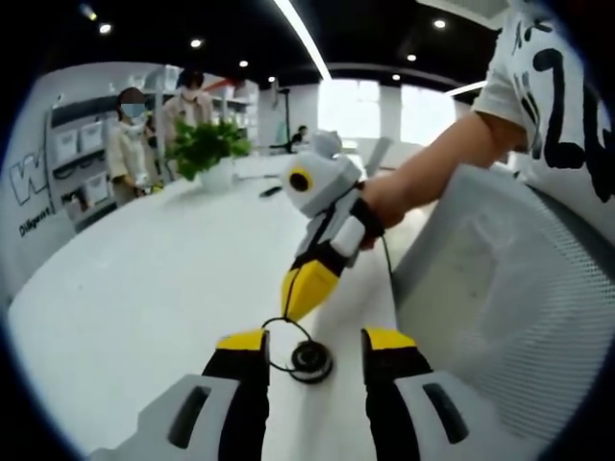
larger camera distance the spot at pixel (313, 362) or the spot at pixel (164, 251) - the spot at pixel (164, 251)
the spot at pixel (234, 237) camera depth - 399 mm
the spot at pixel (384, 110)/the spot at pixel (314, 279) closer to camera - the spot at pixel (314, 279)
